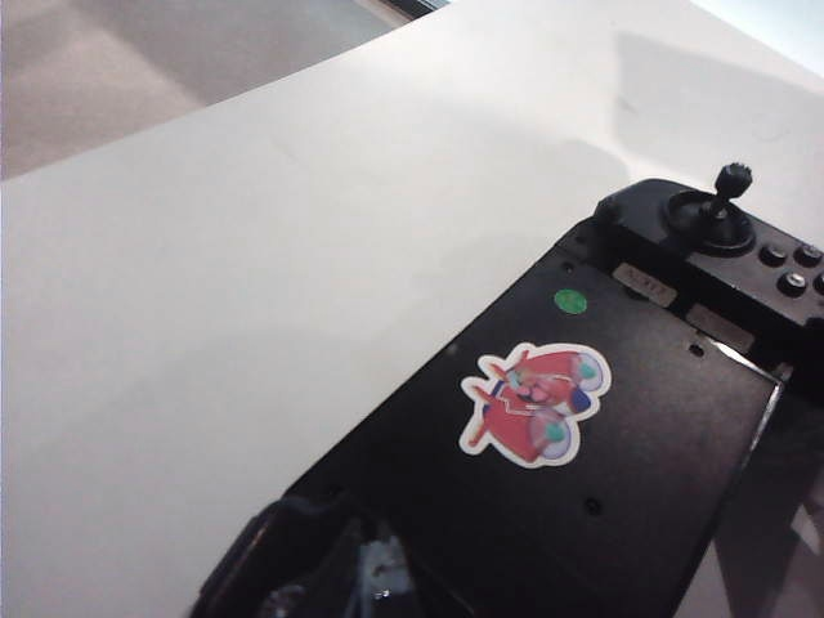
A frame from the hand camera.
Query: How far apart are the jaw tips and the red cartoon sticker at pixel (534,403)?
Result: 7.6 centimeters
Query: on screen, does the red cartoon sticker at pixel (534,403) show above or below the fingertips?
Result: above
